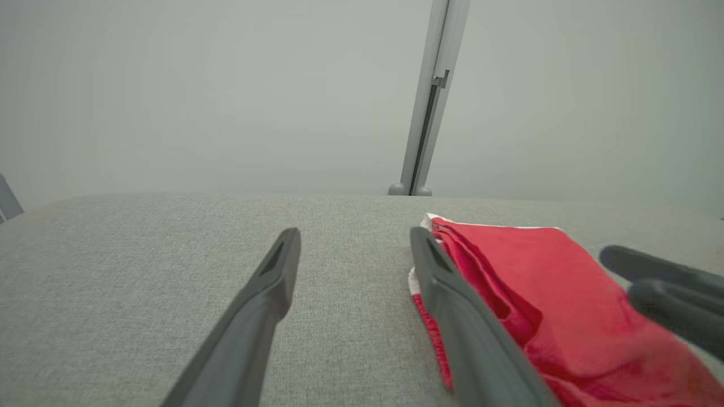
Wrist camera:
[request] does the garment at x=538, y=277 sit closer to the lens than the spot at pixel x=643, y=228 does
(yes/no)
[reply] yes
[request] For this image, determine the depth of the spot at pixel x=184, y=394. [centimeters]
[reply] Maybe 5.0 centimeters.
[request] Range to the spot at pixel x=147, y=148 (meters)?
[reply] Roughly 0.612 meters from the viewpoint.
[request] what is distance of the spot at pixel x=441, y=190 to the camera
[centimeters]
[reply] About 72.1 centimeters.
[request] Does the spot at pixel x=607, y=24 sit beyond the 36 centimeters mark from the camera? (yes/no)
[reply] yes
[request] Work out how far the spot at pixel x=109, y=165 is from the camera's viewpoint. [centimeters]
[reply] I'd say 62.6 centimeters.
